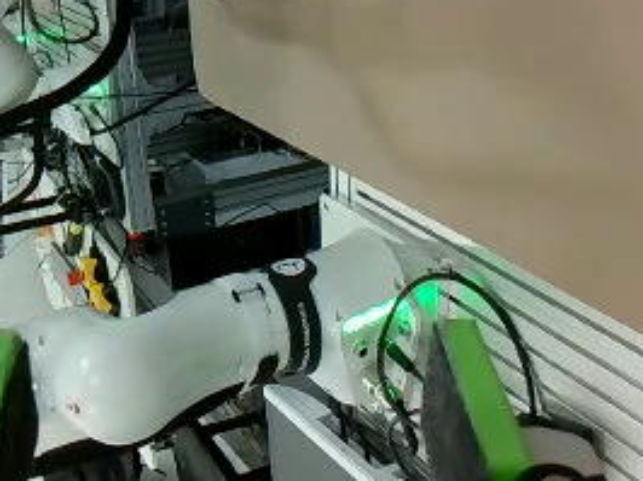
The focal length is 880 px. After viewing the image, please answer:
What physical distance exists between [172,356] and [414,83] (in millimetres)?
346

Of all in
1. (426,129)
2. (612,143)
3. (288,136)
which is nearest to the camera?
(612,143)

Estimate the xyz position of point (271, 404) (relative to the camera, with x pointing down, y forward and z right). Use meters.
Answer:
(0.226, 1.190, -0.064)

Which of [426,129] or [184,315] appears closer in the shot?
[426,129]

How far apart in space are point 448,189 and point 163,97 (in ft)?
4.336

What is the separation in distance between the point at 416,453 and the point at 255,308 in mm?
267

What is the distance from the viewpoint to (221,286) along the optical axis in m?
0.887

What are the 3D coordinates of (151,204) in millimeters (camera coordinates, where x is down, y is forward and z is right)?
(-78, 1902, -373)

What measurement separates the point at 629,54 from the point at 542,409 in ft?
1.405

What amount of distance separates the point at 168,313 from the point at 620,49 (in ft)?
1.745

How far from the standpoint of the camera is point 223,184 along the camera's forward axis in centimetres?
211.3

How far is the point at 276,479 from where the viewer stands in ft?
4.084

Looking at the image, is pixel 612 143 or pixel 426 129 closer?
pixel 612 143

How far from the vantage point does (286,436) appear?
3.890ft

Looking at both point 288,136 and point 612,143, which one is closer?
point 612,143

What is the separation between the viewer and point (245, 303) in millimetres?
870

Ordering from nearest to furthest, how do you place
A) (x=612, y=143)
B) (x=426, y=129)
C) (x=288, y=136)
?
(x=612, y=143) < (x=426, y=129) < (x=288, y=136)

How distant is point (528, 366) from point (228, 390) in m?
0.300

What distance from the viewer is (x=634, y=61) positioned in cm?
44.9

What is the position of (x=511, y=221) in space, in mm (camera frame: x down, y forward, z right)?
(-11, 571, 125)

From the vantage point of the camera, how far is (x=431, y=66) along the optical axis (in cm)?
60.8

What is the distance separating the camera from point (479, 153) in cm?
58.5

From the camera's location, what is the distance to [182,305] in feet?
2.828
